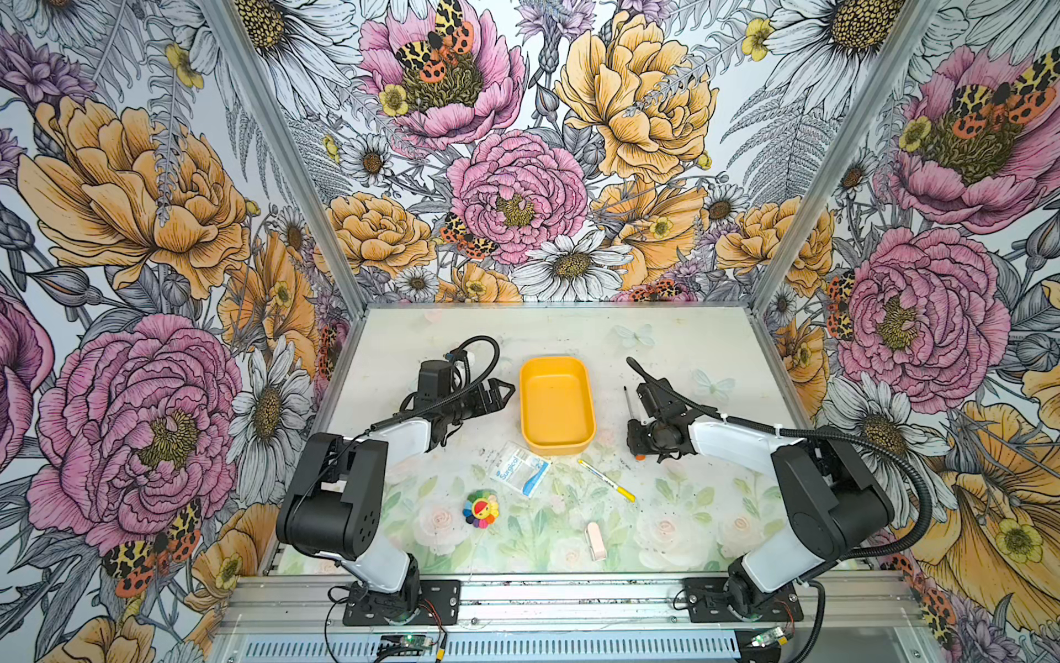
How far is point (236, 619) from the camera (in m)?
0.743
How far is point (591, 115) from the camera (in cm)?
87.8
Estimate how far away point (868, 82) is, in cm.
81.6
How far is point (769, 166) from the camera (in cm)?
96.0
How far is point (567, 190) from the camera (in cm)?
100.5
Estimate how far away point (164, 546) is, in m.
0.632
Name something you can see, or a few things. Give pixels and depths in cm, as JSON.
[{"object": "pink eraser block", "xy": [598, 548], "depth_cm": 79.1}, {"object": "colourful round toy", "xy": [481, 508], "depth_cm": 84.9}]
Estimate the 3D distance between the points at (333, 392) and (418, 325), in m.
0.285
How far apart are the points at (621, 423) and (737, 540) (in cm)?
32.6
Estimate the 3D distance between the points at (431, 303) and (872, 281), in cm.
109.6
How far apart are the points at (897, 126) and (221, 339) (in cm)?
130.1
